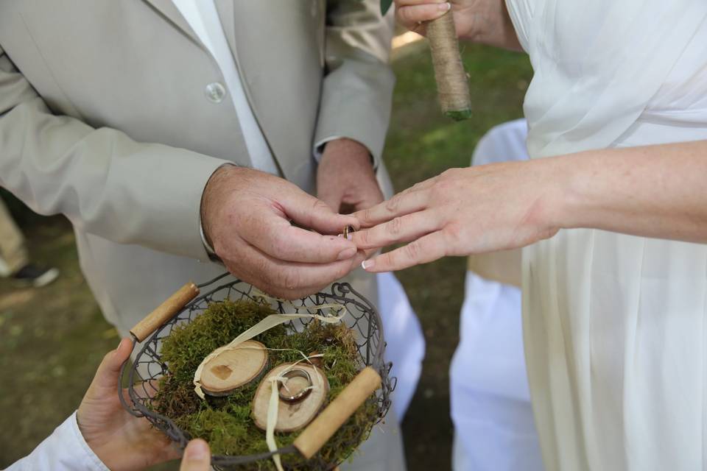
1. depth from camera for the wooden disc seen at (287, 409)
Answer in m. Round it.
About 0.66 m.
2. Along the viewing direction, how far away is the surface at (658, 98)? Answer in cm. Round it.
About 73 cm.
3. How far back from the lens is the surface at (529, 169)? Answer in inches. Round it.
About 27 in.
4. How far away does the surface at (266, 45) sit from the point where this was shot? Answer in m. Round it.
About 0.88 m.
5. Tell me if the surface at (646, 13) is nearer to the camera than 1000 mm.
Yep.
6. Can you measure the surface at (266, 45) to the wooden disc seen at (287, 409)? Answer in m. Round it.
About 0.39 m.
